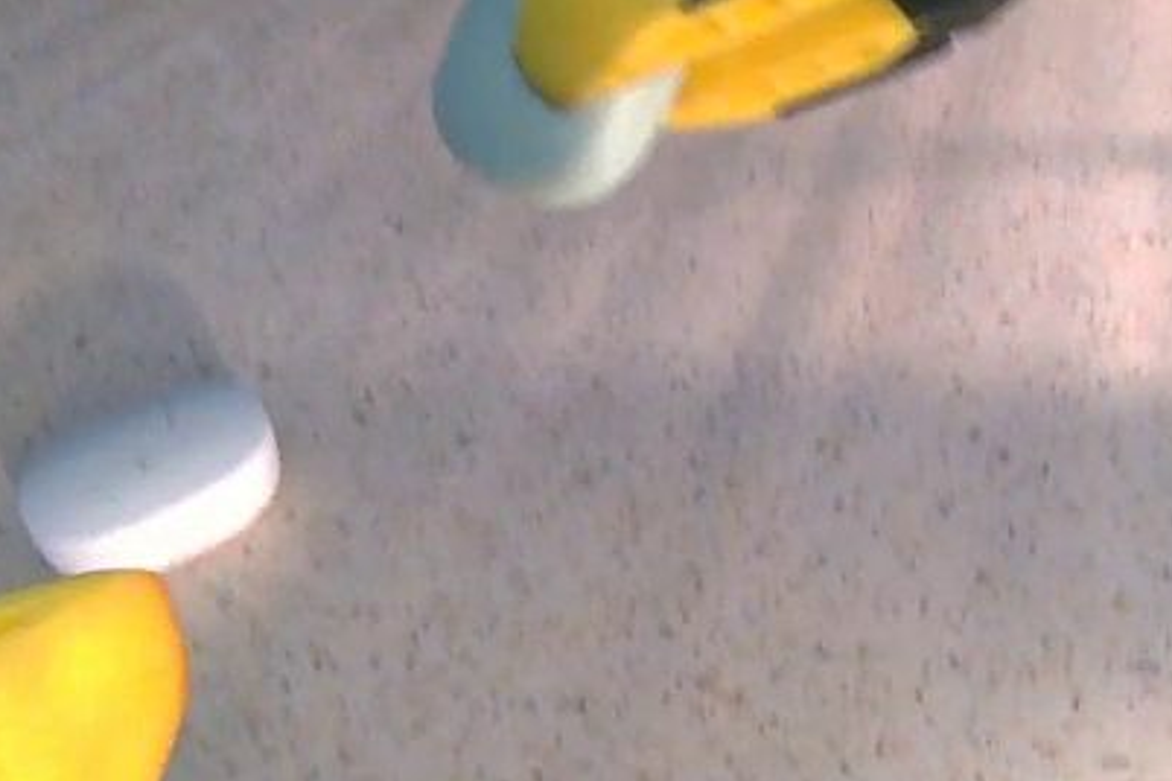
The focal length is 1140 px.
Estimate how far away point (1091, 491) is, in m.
0.31
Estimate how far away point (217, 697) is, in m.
0.26
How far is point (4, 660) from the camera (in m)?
0.07
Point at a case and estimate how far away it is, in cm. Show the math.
Position in the image: (150, 470)
Endpoints: (122, 412), (183, 564)
Apparent size = sqrt((183 - 122)^2 + (564 - 412)^2) = 164 px
Physical size ≈ 4.2 cm
Distance = focal length * physical size / apparent size = 1140 * 4.2 / 164 = 29.2 cm
